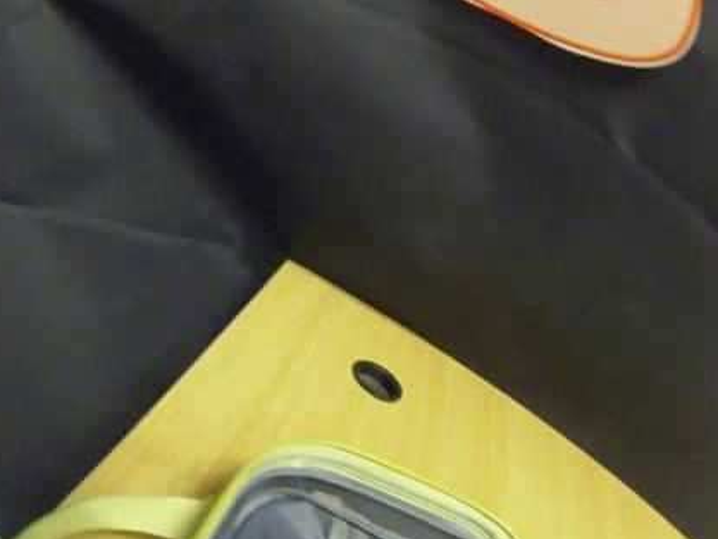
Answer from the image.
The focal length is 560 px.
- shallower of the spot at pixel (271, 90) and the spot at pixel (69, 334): spot at pixel (271, 90)
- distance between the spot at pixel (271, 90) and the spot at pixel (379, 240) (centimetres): 20.3
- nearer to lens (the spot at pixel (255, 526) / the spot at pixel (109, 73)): spot at pixel (255, 526)
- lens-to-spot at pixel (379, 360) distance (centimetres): 56.2
